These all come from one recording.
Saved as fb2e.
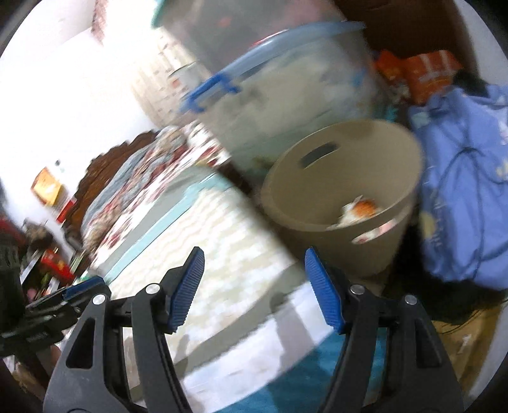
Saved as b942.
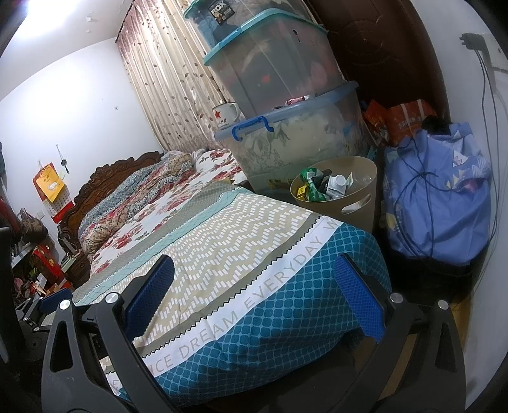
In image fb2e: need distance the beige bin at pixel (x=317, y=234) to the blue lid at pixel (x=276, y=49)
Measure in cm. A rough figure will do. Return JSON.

{"result_cm": 26}

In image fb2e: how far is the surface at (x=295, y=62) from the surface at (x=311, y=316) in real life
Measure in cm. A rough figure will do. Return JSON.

{"result_cm": 32}

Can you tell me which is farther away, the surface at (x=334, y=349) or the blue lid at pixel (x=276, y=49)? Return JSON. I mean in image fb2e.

{"result": "blue lid at pixel (x=276, y=49)"}

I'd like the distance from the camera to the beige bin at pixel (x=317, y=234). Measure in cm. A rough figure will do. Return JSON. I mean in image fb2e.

{"result_cm": 18}

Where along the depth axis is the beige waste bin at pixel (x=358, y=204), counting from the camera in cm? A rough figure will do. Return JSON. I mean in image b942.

{"result_cm": 36}

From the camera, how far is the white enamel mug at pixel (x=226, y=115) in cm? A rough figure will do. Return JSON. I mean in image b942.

{"result_cm": 65}

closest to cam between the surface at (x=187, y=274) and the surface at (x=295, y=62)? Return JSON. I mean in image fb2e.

{"result": "surface at (x=187, y=274)"}

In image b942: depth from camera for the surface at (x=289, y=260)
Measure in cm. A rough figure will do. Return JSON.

{"result_cm": 26}

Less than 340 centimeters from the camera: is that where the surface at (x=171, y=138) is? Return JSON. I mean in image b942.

{"result": true}

